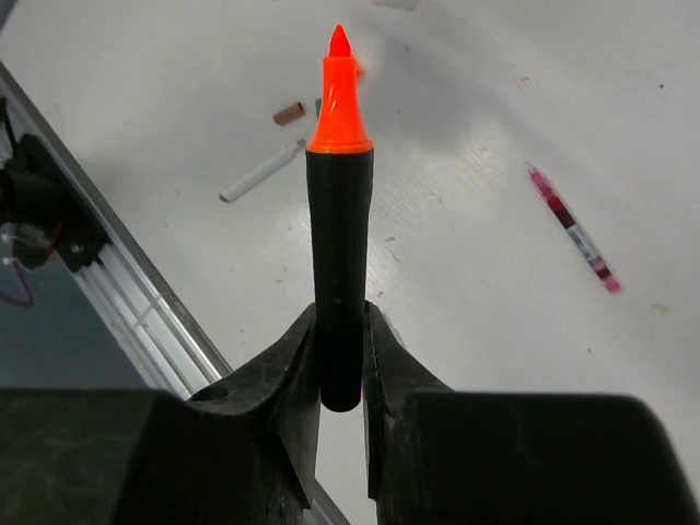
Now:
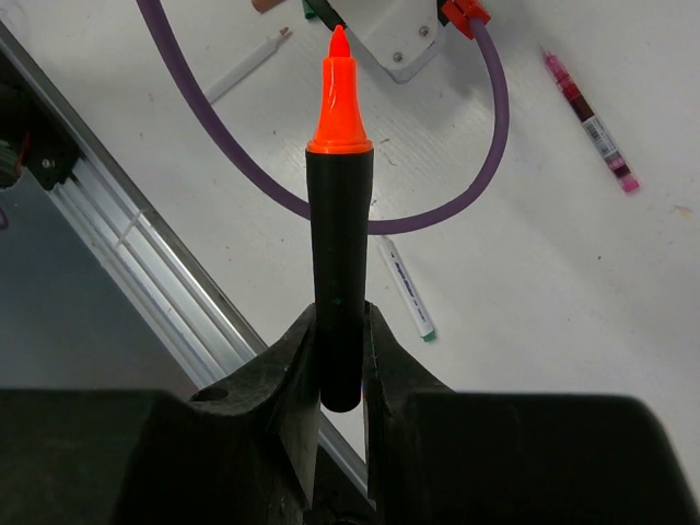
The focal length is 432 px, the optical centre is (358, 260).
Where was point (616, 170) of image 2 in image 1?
[598, 272]
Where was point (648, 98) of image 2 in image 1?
[621, 210]
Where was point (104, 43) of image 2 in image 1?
[138, 144]
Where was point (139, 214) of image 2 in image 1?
[159, 298]
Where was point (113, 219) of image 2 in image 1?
[133, 301]
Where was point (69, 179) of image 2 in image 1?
[94, 263]
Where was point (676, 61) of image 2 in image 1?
[642, 180]
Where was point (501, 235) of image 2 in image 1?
[498, 327]
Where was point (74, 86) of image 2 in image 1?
[108, 181]
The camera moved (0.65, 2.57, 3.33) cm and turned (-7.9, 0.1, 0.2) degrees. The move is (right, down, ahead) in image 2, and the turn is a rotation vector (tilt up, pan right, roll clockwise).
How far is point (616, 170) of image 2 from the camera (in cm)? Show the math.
Match in image 1: (598, 272)
Lens distortion: small
With the camera's turn undone = (598, 272) rotated by (7.9, -0.1, -0.2) degrees = (598, 211)
Disparity in y = 211 - 170 = 41 px
Pixels from centre = 211 - 260 = -49 px
Depth = (focal length × move down - pixels from centre × move ahead) / disparity = (432 × 2.57 - (-49) × 3.33) / 41 = (1110.24 - (-163.17)) / 41 = 1273.41 / 41 = 31.1 cm
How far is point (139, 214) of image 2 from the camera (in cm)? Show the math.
Match in image 1: (159, 298)
Lens distortion: small
With the camera's turn undone = (159, 298) rotated by (7.9, -0.1, -0.2) degrees = (159, 239)
Disparity in y = 239 - 214 = 25 px
Pixels from centre = 239 - 260 = -21 px
Depth = (focal length × move down - pixels from centre × move ahead) / disparity = (432 × 2.57 - (-21) × 3.33) / 25 = (1110.24 - (-69.93)) / 25 = 1180.17 / 25 = 47.2 cm
